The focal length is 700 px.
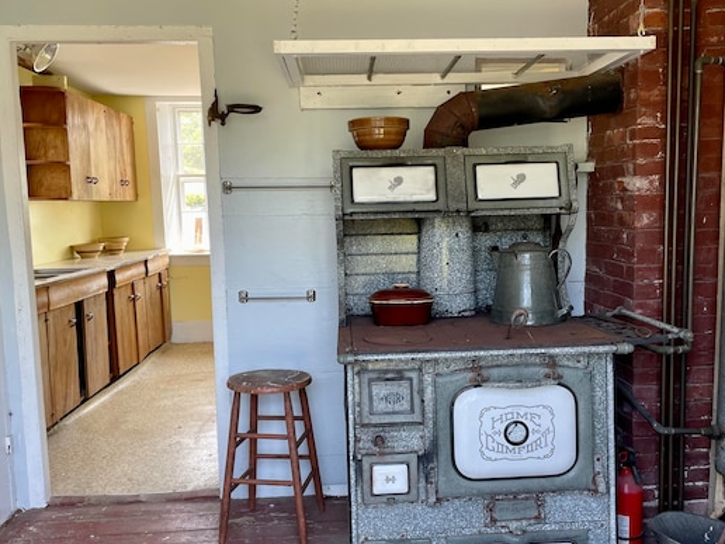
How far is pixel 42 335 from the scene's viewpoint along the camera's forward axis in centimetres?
387

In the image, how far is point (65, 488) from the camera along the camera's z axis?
3208 mm

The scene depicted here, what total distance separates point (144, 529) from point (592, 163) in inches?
90.3

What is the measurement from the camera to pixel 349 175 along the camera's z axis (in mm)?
2447

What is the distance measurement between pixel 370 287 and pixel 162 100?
4274 millimetres

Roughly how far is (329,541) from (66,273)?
2.63 meters

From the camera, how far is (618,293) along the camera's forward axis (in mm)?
2617

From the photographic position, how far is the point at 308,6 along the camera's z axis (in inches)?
111

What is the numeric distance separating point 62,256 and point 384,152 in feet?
12.1

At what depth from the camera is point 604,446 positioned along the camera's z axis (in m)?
2.16

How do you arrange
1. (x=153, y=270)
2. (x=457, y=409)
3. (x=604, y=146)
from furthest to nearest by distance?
(x=153, y=270)
(x=604, y=146)
(x=457, y=409)

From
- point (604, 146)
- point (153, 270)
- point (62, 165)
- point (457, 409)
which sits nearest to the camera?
point (457, 409)

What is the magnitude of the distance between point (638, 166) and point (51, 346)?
3238mm

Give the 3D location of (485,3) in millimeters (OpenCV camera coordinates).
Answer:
(499, -1087, 2832)

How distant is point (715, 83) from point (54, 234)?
14.7 feet

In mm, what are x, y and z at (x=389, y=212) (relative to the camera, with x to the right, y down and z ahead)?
(96, -206, 2438)

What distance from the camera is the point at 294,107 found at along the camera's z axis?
113 inches

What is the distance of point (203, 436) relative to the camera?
3869 millimetres

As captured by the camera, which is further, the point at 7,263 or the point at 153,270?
the point at 153,270

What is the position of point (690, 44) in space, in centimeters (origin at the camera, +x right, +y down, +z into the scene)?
(114, -79, 241)

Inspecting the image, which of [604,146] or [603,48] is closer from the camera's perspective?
[603,48]

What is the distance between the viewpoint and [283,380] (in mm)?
2699

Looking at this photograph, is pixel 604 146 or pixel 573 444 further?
pixel 604 146
